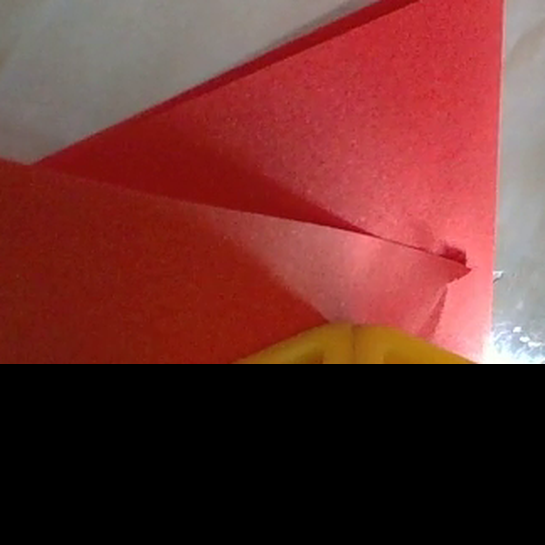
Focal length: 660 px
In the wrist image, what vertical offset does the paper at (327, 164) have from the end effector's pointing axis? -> 3.1 cm up.
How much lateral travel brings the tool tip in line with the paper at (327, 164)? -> 0.3 cm left.
